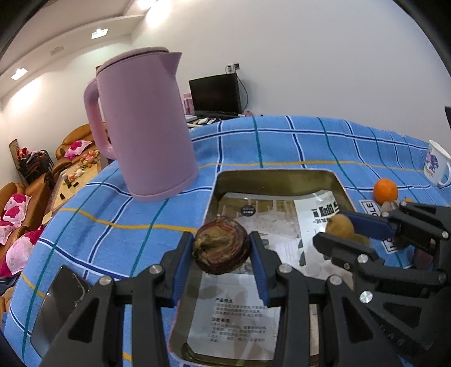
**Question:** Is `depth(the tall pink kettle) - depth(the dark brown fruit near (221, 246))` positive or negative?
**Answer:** Positive.

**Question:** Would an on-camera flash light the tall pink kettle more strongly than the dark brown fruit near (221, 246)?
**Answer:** No.

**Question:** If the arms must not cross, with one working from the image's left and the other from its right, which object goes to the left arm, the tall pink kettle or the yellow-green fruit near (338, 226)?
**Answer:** The tall pink kettle.

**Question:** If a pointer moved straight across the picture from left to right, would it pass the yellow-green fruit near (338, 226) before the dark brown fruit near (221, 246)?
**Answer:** No.

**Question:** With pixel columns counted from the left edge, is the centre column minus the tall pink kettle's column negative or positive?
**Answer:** Positive.

